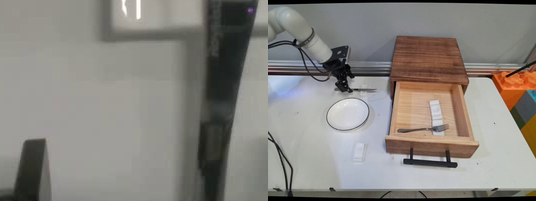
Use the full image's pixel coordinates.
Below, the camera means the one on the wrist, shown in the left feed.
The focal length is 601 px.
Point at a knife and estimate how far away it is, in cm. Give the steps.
Pixel: (233, 10)
Endpoints: (206, 25), (252, 29)
Apparent size = sqrt((252 - 206)^2 + (29 - 25)^2) = 46 px
Physical size: about 1.6 cm
Distance = focal length * physical size / apparent size = 601 * 1.6 / 46 = 20.9 cm
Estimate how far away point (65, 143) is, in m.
0.233
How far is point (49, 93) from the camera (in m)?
0.236
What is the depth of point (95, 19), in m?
0.235
